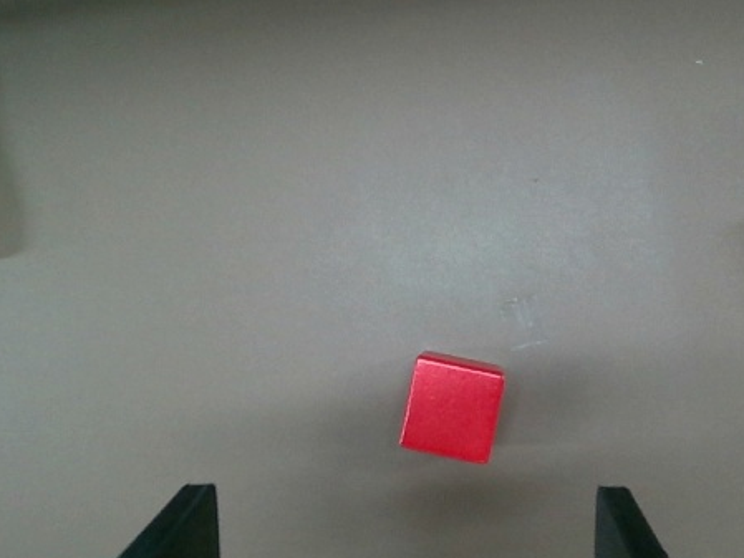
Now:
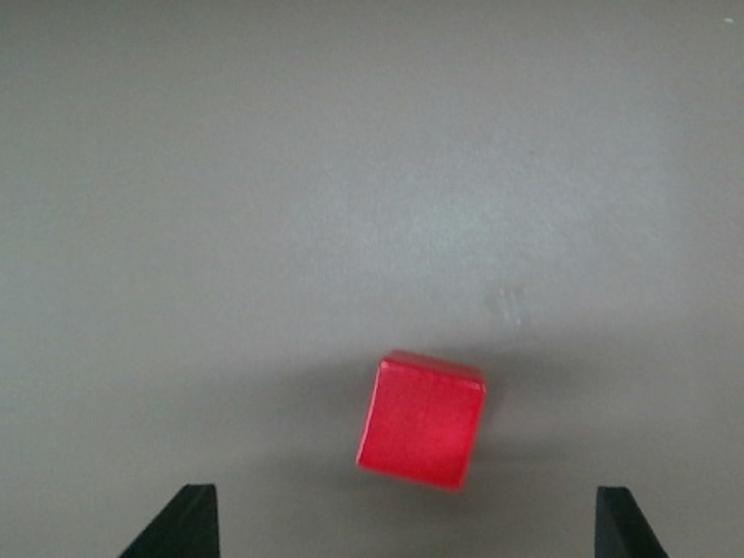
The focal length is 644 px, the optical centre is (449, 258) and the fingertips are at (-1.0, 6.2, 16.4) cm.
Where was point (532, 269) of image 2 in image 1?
[540, 278]
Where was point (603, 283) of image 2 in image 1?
[602, 289]
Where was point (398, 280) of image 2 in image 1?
[427, 292]
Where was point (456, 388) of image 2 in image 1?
[481, 379]
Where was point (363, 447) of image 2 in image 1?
[405, 430]
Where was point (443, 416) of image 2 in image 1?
[470, 402]
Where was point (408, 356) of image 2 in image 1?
[439, 355]
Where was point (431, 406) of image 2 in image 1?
[460, 394]
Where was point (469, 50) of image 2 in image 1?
[479, 96]
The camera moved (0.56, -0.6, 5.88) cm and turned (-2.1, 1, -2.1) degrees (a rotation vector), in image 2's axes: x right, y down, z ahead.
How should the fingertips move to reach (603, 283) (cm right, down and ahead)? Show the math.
In image 1: (602, 289)
Lens distortion: small
Corrected for the turn = (602, 289) rotated by (2.1, -1, 2.1) degrees = (589, 271)
Parallax in x = 589 − 603 = -14 px
Pixels from centre = 589 − 449 = 140 px
Depth = (focal length × move right − pixels from centre × move ahead) ÷ parallax = (644 × 0.56 − 140 × 5.88) ÷ (-14) = (360.64 − 823.2) ÷ (-14) = -462.56 ÷ (-14) = 33.0 cm
Right of the camera = (x − centre x) × depth ÷ focal length = (603 − 449) × 33.0 ÷ 644 = 7.9 cm
Down from the camera = (y − centre y) × depth ÷ focal length = (283 − 258) × 33.0 ÷ 644 = 1.3 cm
From the fingertips = (right, down, depth) − fingertips = (7.9, 1.3, 33.0) − (-1.0, 6.2, 16.4) = (8.9, -4.9, 16.6) cm
Between the fingers? no
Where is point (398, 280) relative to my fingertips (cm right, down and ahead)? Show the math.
In image 1: (427, 292)
Lens distortion: small
Corrected for the turn = (427, 292) rotated by (2.1, -1, 2.1) degrees = (415, 267)
Parallax in x = 415 − 398 = 17 px
Pixels from centre = 415 − 449 = -34 px
Depth = (focal length × move right − pixels from centre × move ahead) ÷ parallax = (644 × 0.56 − (-34) × 5.88) ÷ 17 = (360.64 − (-199.92)) ÷ 17 = 560.56 ÷ 17 = 33.0 cm
Right of the camera = (x − centre x) × depth ÷ focal length = (398 − 449) × 33.0 ÷ 644 = -2.6 cm
Down from the camera = (y − centre y) × depth ÷ focal length = (280 − 258) × 33.0 ÷ 644 = 1.1 cm
From the fingertips = (right, down, depth) − fingertips = (-2.6, 1.1, 33.0) − (-1.0, 6.2, 16.4) = (-1.6, -5.1, 16.6) cm
Between the fingers? no
